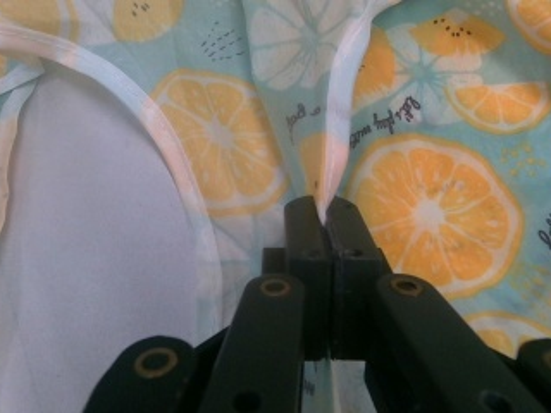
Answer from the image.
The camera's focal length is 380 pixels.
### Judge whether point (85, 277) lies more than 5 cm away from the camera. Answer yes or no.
Yes

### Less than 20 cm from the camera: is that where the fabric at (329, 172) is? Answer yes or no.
Yes

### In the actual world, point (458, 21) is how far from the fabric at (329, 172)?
roughly 9.2 cm

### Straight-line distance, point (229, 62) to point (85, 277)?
Approximately 8.7 cm.

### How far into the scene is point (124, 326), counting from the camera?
The camera is 11.2 cm from point (124, 326).

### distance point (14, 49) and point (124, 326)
approx 10.2 cm

